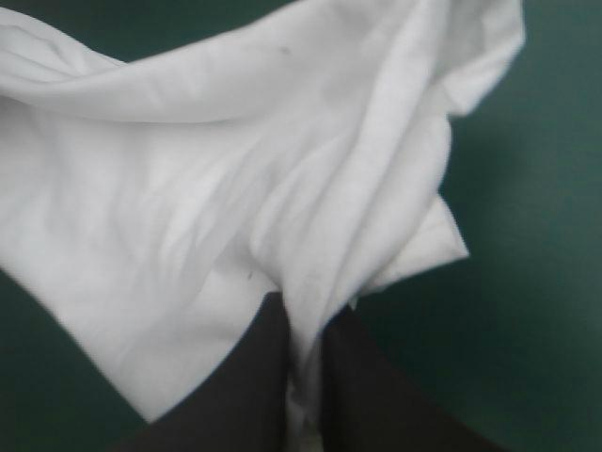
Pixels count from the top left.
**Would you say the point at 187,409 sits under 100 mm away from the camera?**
Yes.

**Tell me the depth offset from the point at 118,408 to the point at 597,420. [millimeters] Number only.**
-86

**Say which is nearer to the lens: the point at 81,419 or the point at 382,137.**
point at 382,137

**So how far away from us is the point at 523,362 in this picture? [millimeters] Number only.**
179

